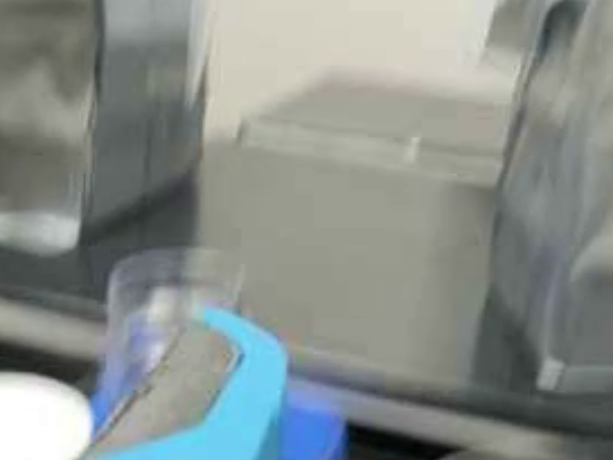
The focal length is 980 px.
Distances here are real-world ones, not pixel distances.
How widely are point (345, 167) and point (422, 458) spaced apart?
25.6cm

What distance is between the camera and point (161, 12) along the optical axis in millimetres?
393

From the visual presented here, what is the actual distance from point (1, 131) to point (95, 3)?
0.06 meters

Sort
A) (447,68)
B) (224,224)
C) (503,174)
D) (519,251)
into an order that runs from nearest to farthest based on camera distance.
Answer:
(519,251)
(503,174)
(224,224)
(447,68)

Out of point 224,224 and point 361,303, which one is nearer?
point 361,303

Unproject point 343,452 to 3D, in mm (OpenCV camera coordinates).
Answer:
(11, 65, 283)

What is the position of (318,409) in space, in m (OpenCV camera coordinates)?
(0.004, 0.053, 0.285)

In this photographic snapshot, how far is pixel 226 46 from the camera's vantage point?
1.18 meters

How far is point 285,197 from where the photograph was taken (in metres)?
0.45

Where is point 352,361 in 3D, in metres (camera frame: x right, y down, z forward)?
(0.014, 0.039, 0.288)

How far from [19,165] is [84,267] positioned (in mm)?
54

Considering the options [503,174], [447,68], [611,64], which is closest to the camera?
[611,64]

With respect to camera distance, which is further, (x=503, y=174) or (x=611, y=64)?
(x=503, y=174)

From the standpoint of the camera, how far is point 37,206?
0.37 metres

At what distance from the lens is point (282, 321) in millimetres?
313

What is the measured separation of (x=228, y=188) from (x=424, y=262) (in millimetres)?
121

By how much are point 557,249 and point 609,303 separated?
22 millimetres

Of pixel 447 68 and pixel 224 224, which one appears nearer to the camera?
pixel 224 224

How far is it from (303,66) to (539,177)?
0.88m

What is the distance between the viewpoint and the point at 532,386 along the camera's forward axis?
0.28 m

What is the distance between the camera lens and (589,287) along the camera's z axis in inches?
10.88

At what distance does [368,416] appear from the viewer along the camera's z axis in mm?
281

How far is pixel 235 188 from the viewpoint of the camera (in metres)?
0.46
